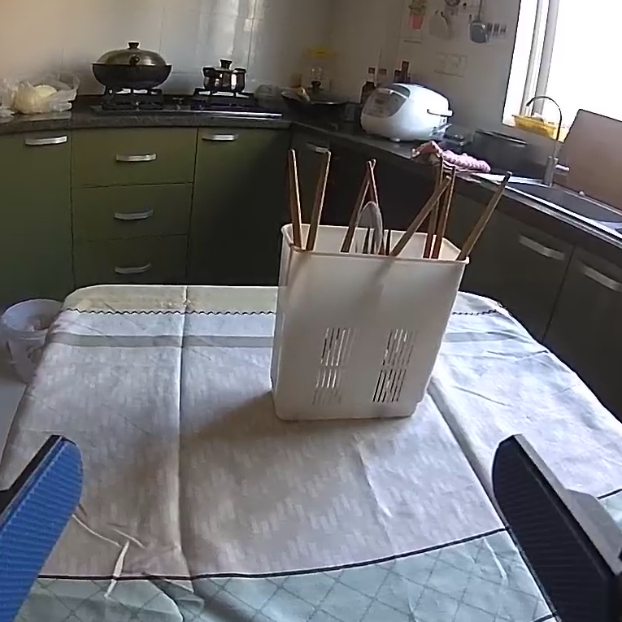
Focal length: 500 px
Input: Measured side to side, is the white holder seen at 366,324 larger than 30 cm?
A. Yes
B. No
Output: B.
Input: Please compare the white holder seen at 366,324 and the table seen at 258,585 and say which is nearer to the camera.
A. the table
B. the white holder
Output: A.
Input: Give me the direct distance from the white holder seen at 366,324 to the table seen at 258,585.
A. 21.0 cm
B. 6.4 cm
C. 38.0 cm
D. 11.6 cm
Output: A.
